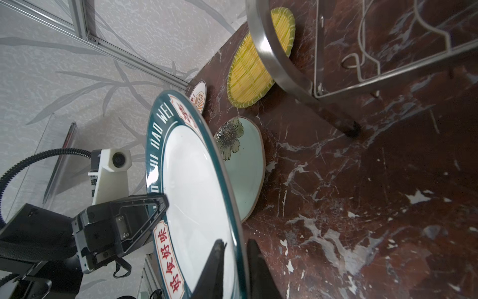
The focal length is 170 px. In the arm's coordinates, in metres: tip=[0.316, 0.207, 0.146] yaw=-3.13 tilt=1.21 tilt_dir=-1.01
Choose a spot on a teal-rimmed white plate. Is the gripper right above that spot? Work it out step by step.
Teal-rimmed white plate: at (186, 173)
Going straight down, the gripper lands at: (341, 242)
Error right in the picture ≈ -0.074 m
Error up in the picture ≈ 0.062 m
Picture right, in the arm's axes = (cos(yaw), sin(yaw)) = (cos(-3.13), sin(-3.13)) = (-1.000, -0.012)
Picture up, in the arm's axes = (-sin(yaw), cos(yaw)) = (0.012, -1.000)
Move = error right × picture right + error up × picture up = -0.074 × (-1.000, -0.012) + 0.062 × (0.012, -1.000) = (0.075, -0.061) m
Goal = tip + move = (0.316, 0.207) + (0.075, -0.061) = (0.391, 0.146) m
Distance to move = √(0.075² + (-0.061)²) = 0.097 m
Lined up (within 0.02 m)? 0.097 ≥ 0.02, so no
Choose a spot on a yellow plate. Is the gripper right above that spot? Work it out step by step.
Yellow plate: at (249, 79)
Going straight down, the gripper lands at: (341, 242)
Error right in the picture ≈ -0.094 m
Error up in the picture ≈ 0.285 m
Picture right, in the arm's axes = (cos(yaw), sin(yaw)) = (cos(-3.13), sin(-3.13)) = (-1.000, -0.012)
Picture up, in the arm's axes = (-sin(yaw), cos(yaw)) = (0.012, -1.000)
Move = error right × picture right + error up × picture up = -0.094 × (-1.000, -0.012) + 0.285 × (0.012, -1.000) = (0.097, -0.284) m
Goal = tip + move = (0.316, 0.207) + (0.097, -0.284) = (0.413, -0.077) m
Distance to move = √(0.097² + (-0.284)²) = 0.300 m
Lined up (within 0.02 m)? 0.300 ≥ 0.02, so no
